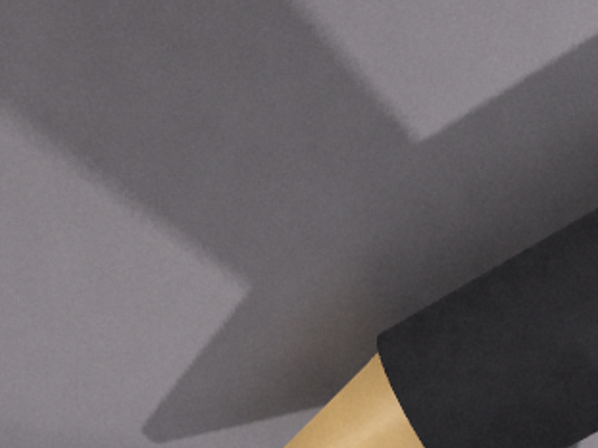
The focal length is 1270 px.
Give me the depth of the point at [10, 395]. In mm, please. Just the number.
127

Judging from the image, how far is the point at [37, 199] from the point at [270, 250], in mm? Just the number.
23

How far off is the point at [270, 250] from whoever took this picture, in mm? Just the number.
122

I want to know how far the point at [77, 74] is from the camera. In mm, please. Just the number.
113

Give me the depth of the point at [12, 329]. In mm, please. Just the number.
124

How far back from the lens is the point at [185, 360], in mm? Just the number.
127

